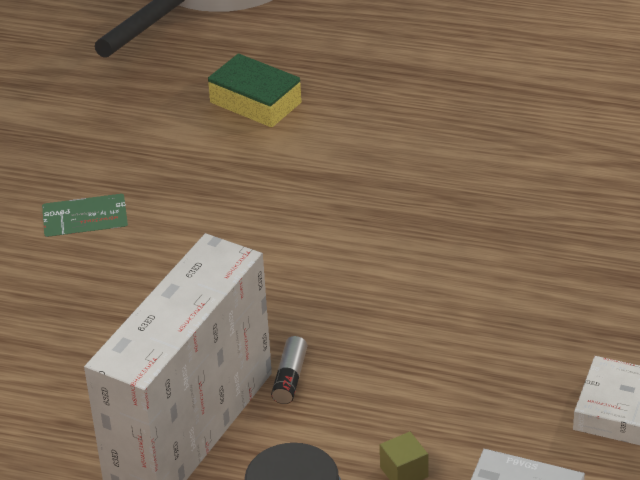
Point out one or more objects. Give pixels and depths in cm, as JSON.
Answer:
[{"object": "sponge", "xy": [254, 90], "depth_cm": 205.4}, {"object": "card", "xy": [84, 215], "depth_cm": 195.8}]

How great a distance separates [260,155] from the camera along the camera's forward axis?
2.024 metres

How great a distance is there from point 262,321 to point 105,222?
301 mm

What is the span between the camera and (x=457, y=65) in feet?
7.009

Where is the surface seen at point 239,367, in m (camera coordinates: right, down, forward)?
(-0.073, 0.115, 1.702)

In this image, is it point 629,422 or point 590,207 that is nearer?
point 629,422

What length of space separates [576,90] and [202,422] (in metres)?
0.662

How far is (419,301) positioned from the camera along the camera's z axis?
6.038ft

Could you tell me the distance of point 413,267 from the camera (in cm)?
187.9

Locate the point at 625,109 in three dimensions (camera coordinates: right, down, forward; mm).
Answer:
(334, -143, 2062)

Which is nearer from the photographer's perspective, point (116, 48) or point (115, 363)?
point (115, 363)

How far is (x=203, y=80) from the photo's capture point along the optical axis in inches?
83.95

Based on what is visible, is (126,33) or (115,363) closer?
(115,363)

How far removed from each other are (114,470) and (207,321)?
158 mm

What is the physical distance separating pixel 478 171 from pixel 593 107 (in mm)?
170

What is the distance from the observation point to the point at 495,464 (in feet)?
5.371

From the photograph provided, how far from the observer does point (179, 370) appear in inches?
62.82

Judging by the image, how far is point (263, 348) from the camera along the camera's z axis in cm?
173.7
